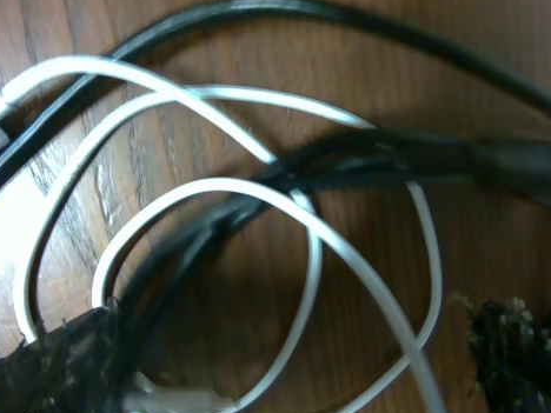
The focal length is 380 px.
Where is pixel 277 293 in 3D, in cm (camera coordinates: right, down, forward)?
(0.1, 2.6, 11.2)

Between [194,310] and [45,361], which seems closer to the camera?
[45,361]

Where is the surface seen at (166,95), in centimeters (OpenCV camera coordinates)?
(-2.7, -2.7, 9.4)

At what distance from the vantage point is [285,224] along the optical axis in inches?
4.29

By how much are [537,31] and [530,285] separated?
8.2cm

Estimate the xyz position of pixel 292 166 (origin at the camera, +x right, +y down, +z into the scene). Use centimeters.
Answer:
(0.5, -1.1, 10.3)

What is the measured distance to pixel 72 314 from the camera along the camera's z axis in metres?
0.10

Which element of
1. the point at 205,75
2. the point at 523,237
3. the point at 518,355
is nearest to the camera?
the point at 518,355

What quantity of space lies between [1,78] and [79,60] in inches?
0.74

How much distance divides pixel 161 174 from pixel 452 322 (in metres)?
0.10

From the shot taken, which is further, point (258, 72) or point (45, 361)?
point (258, 72)

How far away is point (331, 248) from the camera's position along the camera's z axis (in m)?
0.11

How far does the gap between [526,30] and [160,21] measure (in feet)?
0.34

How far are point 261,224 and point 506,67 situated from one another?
8.6cm

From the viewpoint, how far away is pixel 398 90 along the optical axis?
0.351 feet

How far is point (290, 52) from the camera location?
100 millimetres

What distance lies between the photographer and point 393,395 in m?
0.13

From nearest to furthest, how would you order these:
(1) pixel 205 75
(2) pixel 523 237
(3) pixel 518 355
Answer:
(3) pixel 518 355
(1) pixel 205 75
(2) pixel 523 237

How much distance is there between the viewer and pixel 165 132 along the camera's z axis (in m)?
0.10

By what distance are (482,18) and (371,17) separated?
0.112ft

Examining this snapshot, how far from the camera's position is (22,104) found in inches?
3.60

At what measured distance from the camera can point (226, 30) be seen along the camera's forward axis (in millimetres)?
96

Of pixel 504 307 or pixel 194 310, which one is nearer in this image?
pixel 194 310
